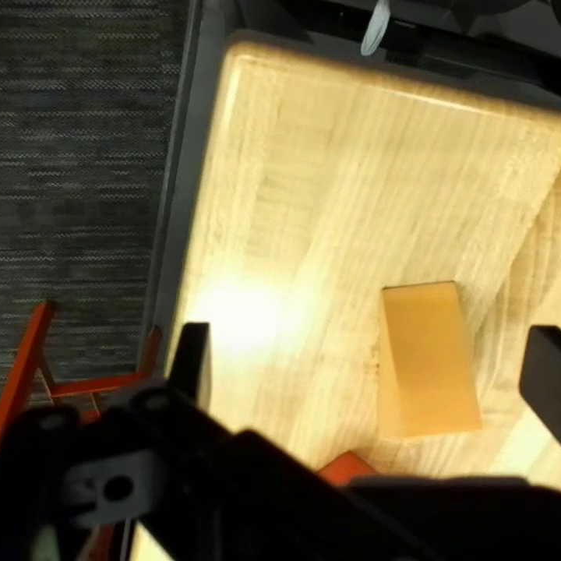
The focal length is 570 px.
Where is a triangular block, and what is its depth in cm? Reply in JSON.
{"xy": [431, 358], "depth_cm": 27.8}
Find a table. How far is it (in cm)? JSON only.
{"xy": [358, 194], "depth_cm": 26.4}
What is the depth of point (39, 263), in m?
1.33
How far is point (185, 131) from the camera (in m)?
1.23
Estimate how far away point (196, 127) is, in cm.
122.7
